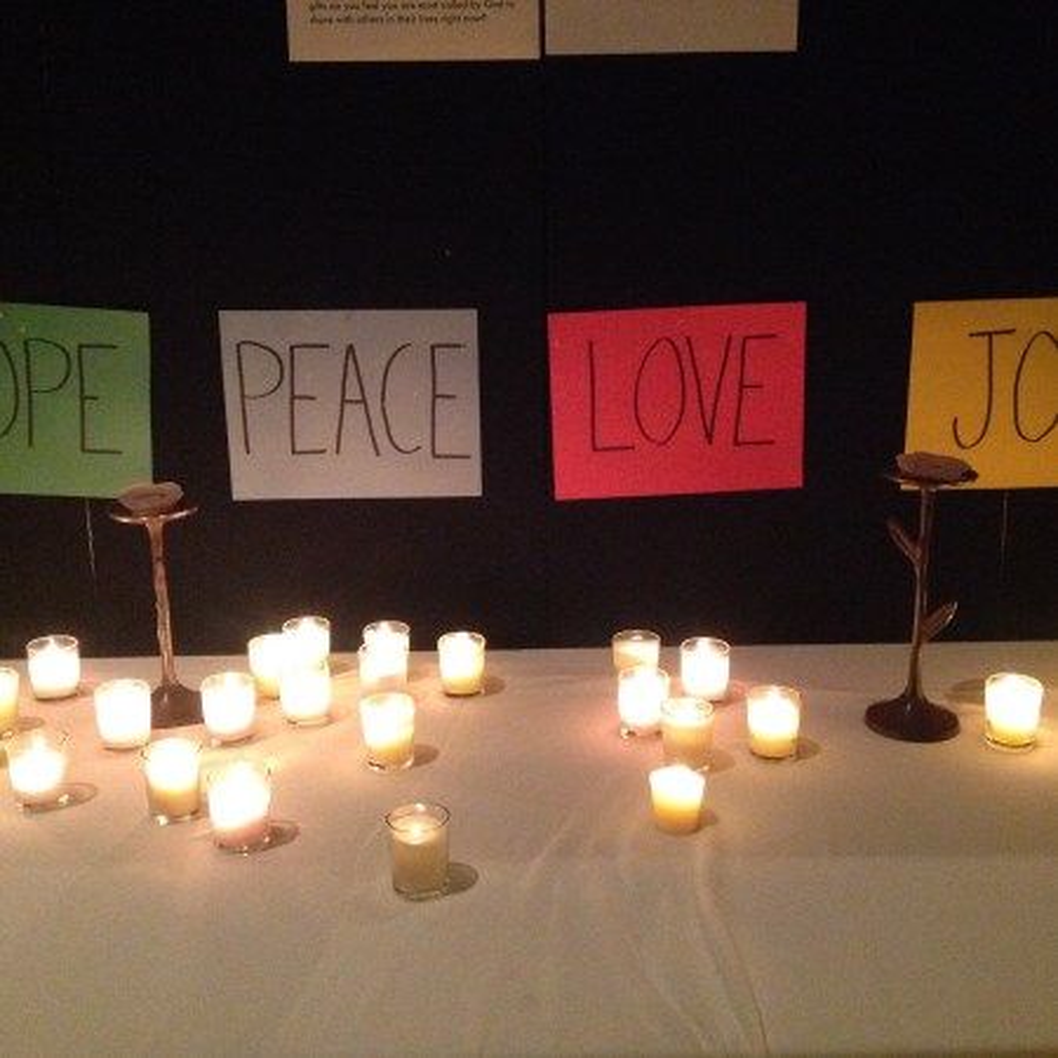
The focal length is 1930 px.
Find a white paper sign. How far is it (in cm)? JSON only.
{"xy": [351, 403], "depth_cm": 203.0}
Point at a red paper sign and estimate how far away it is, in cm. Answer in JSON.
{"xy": [678, 400], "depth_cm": 202.9}
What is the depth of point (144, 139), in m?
1.955
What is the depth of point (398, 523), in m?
2.071
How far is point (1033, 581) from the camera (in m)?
2.092
